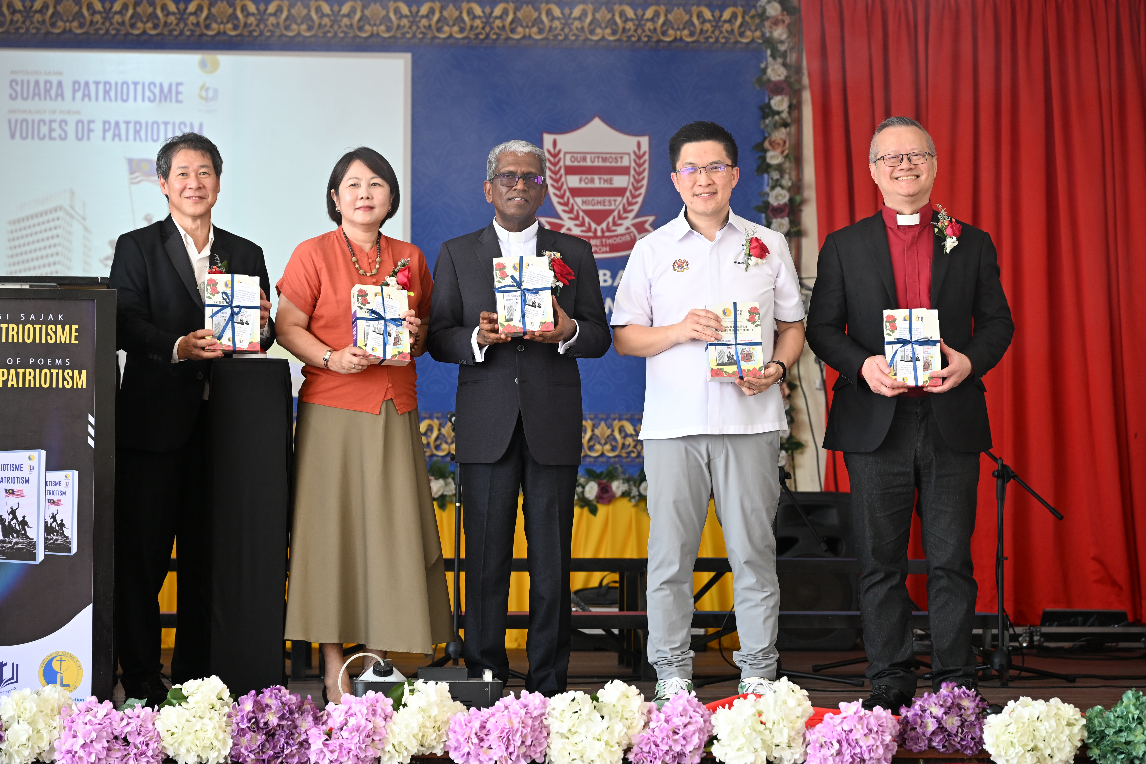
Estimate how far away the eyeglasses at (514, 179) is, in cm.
1055.0
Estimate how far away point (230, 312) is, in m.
10.297
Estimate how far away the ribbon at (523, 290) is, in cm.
1056.0
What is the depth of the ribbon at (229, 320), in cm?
1055.0
